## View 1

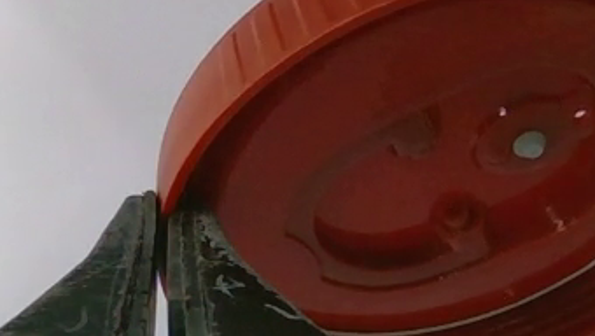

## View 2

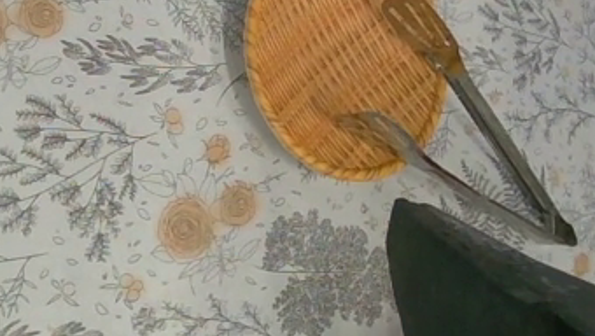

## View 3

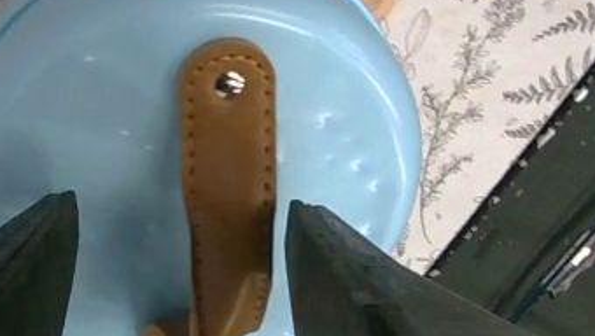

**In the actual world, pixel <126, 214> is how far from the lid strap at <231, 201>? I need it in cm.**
2.3 cm

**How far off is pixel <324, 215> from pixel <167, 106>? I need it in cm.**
3.7 cm

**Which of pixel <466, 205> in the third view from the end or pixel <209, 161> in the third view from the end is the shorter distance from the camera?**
pixel <209, 161> in the third view from the end

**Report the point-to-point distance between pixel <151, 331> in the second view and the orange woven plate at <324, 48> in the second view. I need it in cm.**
22.9 cm

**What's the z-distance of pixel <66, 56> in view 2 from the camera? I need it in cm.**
43.7 cm

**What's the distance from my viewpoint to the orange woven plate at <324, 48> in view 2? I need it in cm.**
54.0 cm

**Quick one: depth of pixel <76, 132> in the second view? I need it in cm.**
43.9 cm

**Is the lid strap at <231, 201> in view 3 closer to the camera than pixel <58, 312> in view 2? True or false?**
true

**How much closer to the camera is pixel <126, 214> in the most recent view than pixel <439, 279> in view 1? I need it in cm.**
2.6 cm

